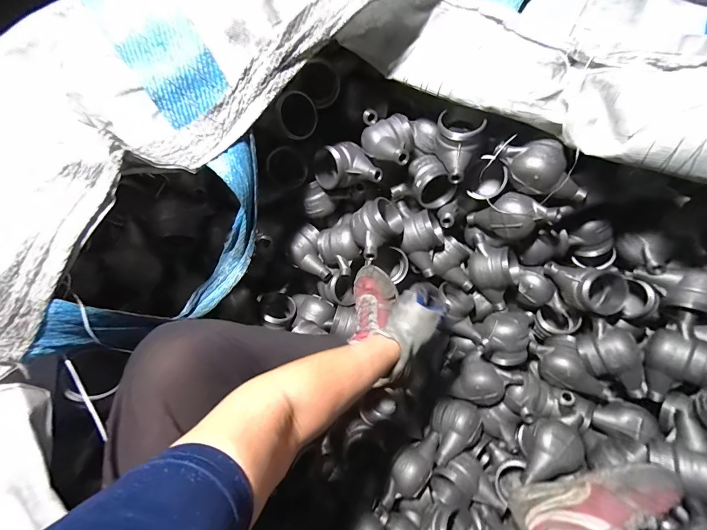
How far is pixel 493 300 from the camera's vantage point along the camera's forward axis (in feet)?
2.202

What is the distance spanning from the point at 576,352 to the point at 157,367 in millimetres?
684

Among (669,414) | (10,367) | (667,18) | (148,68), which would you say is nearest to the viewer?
(10,367)

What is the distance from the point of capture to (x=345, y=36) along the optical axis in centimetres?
53.0

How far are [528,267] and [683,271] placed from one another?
0.235m

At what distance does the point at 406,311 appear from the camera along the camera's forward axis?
45.9 cm

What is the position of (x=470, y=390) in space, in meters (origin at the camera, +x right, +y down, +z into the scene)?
(0.228, 0.245, 0.632)

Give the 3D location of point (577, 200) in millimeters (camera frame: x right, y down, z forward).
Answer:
(370, -106, 535)

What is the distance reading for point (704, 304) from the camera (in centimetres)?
54.5

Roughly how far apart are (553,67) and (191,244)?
642 millimetres

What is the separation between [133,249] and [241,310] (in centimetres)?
22.5

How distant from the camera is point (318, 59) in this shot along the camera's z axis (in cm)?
54.7

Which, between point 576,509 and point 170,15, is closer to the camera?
point 170,15

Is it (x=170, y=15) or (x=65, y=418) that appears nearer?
(x=170, y=15)

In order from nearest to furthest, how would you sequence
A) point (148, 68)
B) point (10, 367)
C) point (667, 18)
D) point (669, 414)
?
point (10, 367), point (148, 68), point (667, 18), point (669, 414)

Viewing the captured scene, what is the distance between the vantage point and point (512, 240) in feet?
2.007

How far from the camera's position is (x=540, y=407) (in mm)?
620

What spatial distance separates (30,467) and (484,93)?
0.774m

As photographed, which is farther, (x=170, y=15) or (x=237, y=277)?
(x=237, y=277)

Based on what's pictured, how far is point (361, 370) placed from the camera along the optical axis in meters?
0.373

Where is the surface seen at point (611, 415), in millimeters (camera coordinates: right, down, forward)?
(502, 293, 632)

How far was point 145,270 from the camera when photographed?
0.536 meters

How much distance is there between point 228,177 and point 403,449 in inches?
22.79
